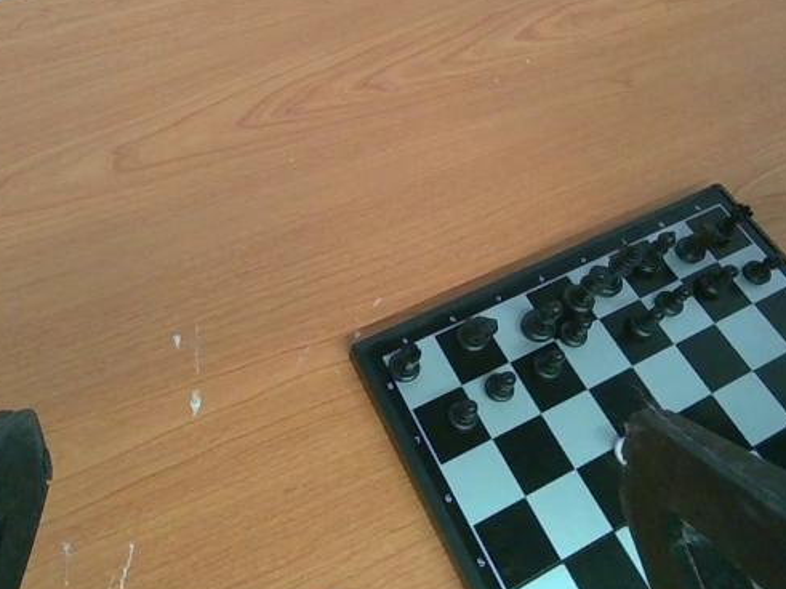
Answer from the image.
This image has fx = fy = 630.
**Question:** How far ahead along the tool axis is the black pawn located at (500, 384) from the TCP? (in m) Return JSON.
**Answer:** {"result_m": 0.194}

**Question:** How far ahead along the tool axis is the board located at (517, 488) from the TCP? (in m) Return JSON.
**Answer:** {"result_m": 0.160}

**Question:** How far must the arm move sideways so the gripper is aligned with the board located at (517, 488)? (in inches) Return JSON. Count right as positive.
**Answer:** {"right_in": 3.7}

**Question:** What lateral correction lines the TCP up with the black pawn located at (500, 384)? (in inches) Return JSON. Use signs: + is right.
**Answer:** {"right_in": 3.5}

